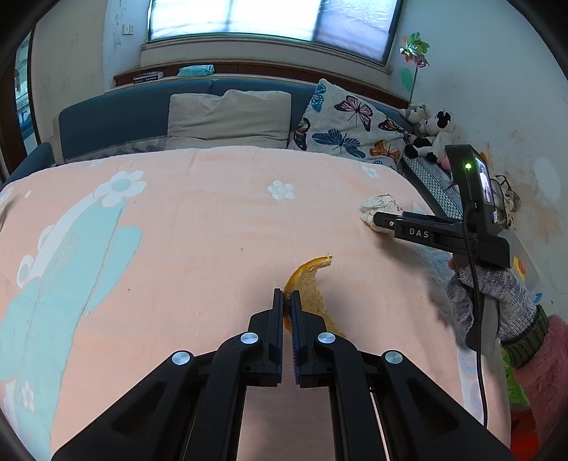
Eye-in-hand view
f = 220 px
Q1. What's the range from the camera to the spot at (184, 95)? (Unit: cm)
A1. Depth: 78.4cm.

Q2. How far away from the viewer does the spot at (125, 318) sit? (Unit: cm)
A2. The depth is 15.4cm.

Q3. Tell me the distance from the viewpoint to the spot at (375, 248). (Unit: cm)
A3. Somewhere near 26.7cm.

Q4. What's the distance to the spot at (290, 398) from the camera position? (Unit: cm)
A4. About 14.1cm from the camera.

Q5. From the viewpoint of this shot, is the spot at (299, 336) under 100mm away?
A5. yes

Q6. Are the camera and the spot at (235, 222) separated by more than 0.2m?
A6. yes

